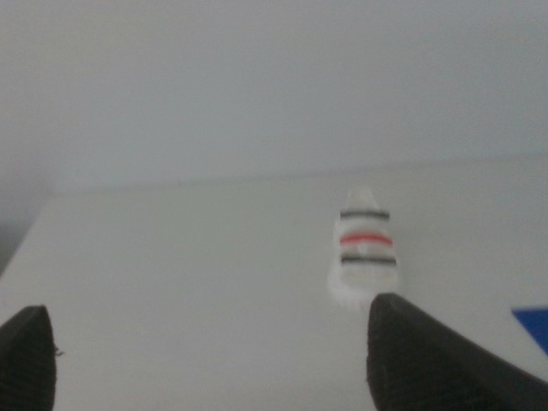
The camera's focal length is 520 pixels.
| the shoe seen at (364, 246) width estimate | 4.7 cm |
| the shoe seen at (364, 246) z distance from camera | 40.7 cm |
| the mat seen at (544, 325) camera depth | 35.5 cm |
